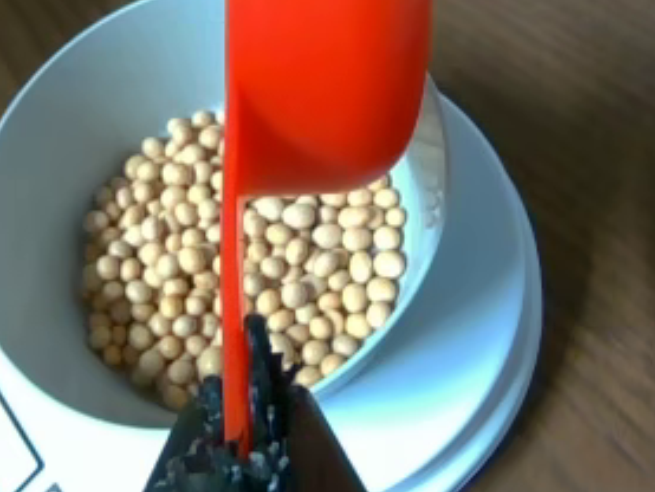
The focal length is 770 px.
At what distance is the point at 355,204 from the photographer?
211 millimetres

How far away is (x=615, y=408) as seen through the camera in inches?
8.78

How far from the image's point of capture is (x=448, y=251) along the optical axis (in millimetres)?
206

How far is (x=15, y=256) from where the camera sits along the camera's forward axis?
193mm

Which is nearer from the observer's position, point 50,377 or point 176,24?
point 50,377

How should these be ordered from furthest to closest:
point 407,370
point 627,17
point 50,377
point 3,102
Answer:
point 3,102 → point 627,17 → point 407,370 → point 50,377

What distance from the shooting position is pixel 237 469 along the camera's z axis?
8.1cm

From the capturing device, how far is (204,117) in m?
0.229

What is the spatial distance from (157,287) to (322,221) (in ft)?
0.160

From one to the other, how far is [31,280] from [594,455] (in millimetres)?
156

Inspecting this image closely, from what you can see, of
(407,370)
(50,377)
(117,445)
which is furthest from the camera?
(117,445)

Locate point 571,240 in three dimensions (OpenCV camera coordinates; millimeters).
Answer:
(73, -2, 244)

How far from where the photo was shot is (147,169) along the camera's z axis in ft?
0.726

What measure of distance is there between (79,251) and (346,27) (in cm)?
12.9

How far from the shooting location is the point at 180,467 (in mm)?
82

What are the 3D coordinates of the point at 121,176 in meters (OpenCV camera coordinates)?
(-0.062, -0.021, 0.226)

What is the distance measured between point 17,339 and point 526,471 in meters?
0.138

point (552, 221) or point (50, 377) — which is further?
point (552, 221)

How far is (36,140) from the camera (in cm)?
20.1

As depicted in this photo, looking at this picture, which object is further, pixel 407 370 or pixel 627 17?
pixel 627 17

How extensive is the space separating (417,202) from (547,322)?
6.5 cm

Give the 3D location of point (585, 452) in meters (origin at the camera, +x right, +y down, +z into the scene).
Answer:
(0.067, 0.055, 0.220)

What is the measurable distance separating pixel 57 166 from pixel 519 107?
15.3cm
